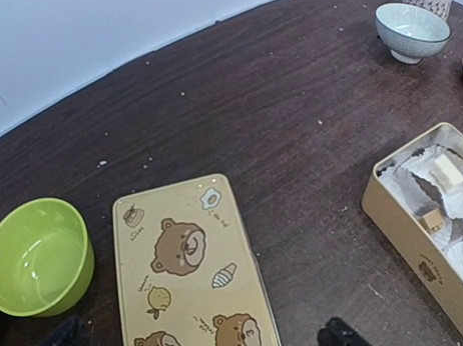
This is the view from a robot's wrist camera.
- Rotating the image by a half turn, which half holds the tan box at (398,233), left or right? Format: JSON
- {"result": "left"}
- If a curtain were drawn across the photo starting from the left edge, would the tan box at (398,233) be hidden before the centre is? Format: JSON
- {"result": "no"}
